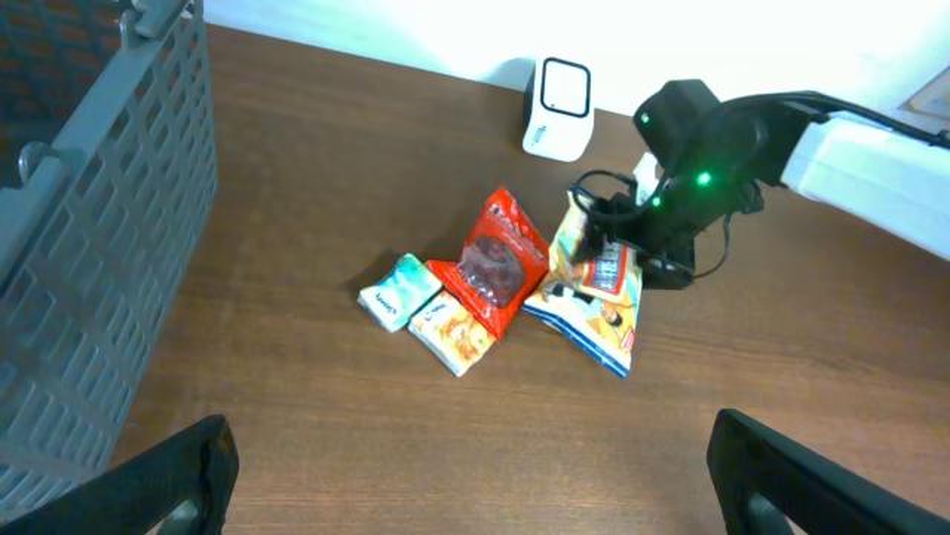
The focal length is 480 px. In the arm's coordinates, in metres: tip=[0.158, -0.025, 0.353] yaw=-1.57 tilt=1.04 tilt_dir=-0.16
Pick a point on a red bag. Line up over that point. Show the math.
Red bag: pixel (499, 269)
Spot straight below the gripper: below the picture
Gap right in the picture ≈ 0.115 m
Gap up in the picture ≈ 0.258 m
Picture right, in the arm's axes = (cos(yaw), sin(yaw)) = (cos(-1.57), sin(-1.57)) = (0.001, -1.000)
Picture up, in the arm's axes = (-sin(yaw), cos(yaw)) = (1.000, 0.001)
Move = gap right × picture right + gap up × picture up = 0.115 × (0.001, -1.000) + 0.258 × (1.000, 0.001) = (0.258, -0.115) m
Goal = tip + move = (0.158, -0.025) + (0.258, -0.115) = (0.416, -0.140) m
Length of the move = √(0.258² + (-0.115)²) = 0.282 m
Lined up already (within 0.02 m)? 0.282 ≥ 0.02, so no
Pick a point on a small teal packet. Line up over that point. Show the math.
Small teal packet: pixel (397, 296)
Spot straight below the gripper: below the picture
Gap right in the picture ≈ 0.009 m
Gap up in the picture ≈ 0.212 m
Picture right, in the arm's axes = (cos(yaw), sin(yaw)) = (cos(-1.57), sin(-1.57)) = (0.001, -1.000)
Picture up, in the arm's axes = (-sin(yaw), cos(yaw)) = (1.000, 0.001)
Move = gap right × picture right + gap up × picture up = 0.009 × (0.001, -1.000) + 0.212 × (1.000, 0.001) = (0.212, -0.009) m
Goal = tip + move = (0.158, -0.025) + (0.212, -0.009) = (0.370, -0.034) m
Length of the move = √(0.212² + (-0.009)²) = 0.212 m
Lined up already (within 0.02 m)? 0.212 ≥ 0.02, so no
